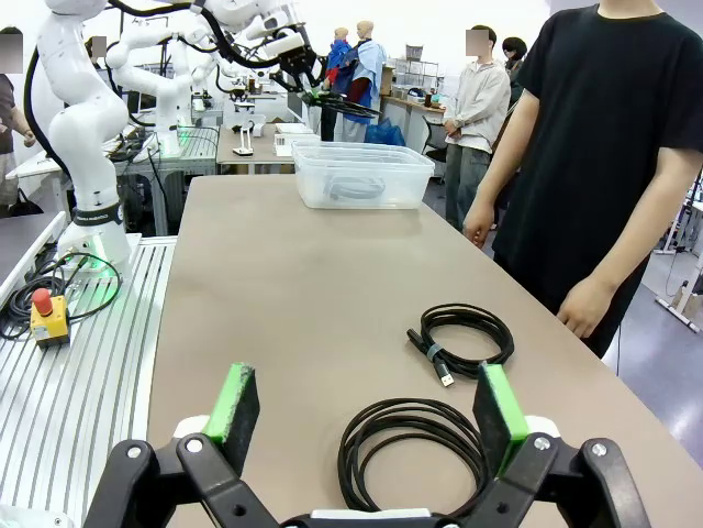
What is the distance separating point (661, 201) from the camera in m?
0.50

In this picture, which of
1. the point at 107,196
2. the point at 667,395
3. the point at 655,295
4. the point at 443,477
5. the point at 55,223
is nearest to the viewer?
the point at 443,477

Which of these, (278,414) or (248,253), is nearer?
(278,414)

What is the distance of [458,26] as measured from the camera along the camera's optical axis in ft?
13.36

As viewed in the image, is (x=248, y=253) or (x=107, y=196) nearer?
(x=248, y=253)

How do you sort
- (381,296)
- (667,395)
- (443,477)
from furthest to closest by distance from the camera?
1. (667,395)
2. (381,296)
3. (443,477)

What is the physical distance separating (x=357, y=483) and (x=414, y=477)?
0.06m

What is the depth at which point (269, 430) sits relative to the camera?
37.0 cm

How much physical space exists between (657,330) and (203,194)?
288.8cm

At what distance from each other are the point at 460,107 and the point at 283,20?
70.88 inches

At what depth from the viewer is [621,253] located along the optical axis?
54.3cm

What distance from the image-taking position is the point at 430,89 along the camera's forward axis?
4.40 meters

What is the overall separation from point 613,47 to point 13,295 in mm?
1303

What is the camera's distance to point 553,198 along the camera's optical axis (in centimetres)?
71.4

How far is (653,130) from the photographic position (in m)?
0.51

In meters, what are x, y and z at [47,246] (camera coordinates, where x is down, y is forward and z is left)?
(-0.074, 0.846, 0.827)

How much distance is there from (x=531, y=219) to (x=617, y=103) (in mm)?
309

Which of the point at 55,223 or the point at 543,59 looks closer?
the point at 543,59

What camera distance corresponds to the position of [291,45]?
66.1cm

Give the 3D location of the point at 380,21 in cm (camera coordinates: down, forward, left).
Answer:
(-290.8, 394.9, -29.7)

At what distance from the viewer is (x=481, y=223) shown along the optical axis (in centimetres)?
92.1

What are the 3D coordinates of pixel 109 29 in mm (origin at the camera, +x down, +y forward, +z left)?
(-2656, 3135, 2663)

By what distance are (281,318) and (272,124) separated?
234.3 centimetres
